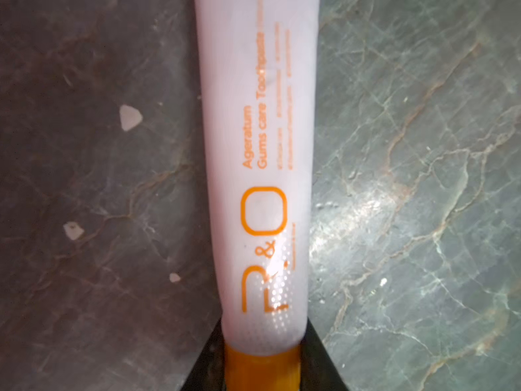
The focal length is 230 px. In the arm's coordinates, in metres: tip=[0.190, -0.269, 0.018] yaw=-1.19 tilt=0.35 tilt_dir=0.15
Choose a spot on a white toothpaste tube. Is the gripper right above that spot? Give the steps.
White toothpaste tube: pixel (257, 36)
Spot straight below the gripper: (262, 313)
Offset right in the picture ≈ -0.003 m
Offset up in the picture ≈ 0.098 m
Picture right, in the arm's axes = (cos(yaw), sin(yaw)) = (cos(-1.19), sin(-1.19)) = (0.372, -0.928)
Picture up, in the arm's axes = (-sin(yaw), cos(yaw)) = (0.928, 0.372)
Move = offset right * picture right + offset up * picture up = -0.003 * (0.372, -0.928) + 0.098 * (0.928, 0.372) = (0.090, 0.039) m
New position = tip + move = (0.190, -0.269) + (0.090, 0.039) = (0.280, -0.230) m
Length of the move = sqrt(0.090^2 + 0.039^2) = 0.098 m
Lined up (within 0.02 m)? 0.098 >= 0.02, so no
